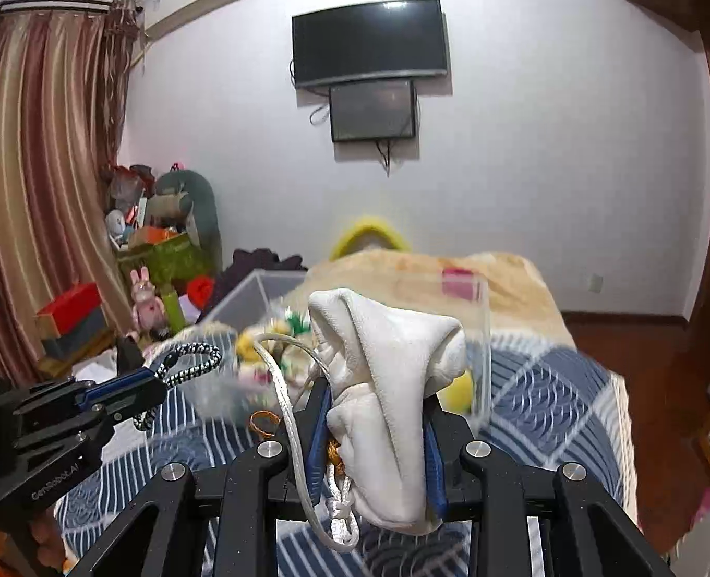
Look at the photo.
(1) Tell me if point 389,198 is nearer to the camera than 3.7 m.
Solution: Yes.
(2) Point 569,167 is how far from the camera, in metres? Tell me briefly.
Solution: Looking through the camera, point 569,167 is about 1.231 m away.
